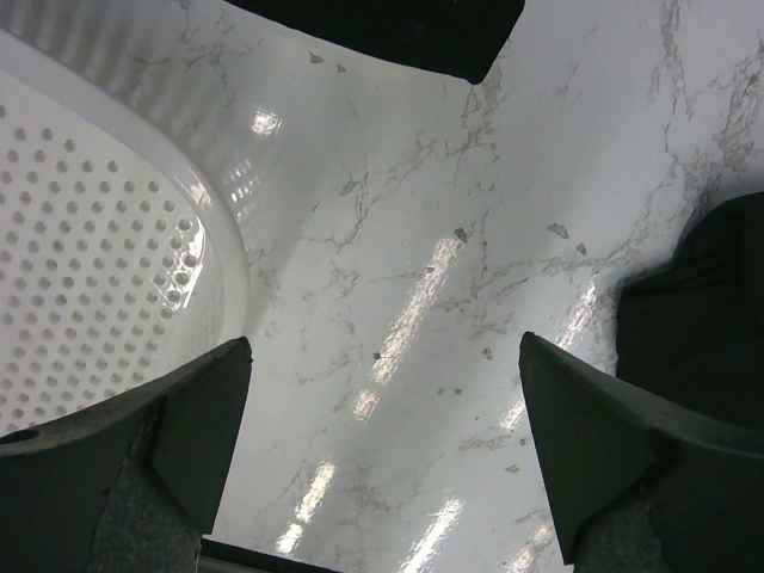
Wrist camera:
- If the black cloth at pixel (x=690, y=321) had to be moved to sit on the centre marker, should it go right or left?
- left
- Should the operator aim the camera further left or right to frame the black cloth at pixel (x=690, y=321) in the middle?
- right
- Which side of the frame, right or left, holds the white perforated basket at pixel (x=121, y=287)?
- left
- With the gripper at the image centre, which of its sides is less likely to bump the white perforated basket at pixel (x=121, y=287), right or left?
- right
